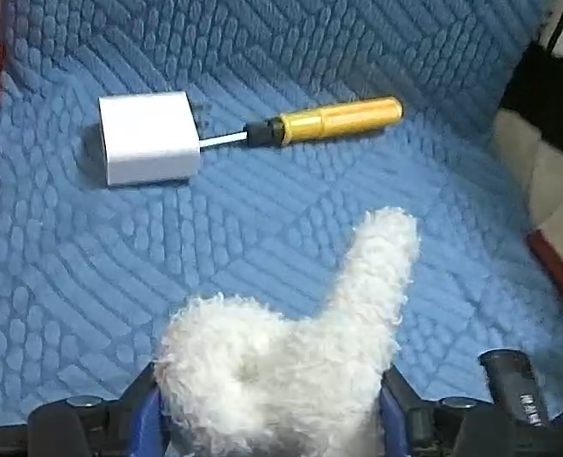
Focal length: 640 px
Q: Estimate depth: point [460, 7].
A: About 15.9 in from the camera.
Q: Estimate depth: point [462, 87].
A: About 17.7 in from the camera.
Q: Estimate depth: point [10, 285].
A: About 11.3 in from the camera.
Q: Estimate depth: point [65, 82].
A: About 15.0 in from the camera.
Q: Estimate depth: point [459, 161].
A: About 17.6 in from the camera.
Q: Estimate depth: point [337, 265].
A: About 14.0 in from the camera.
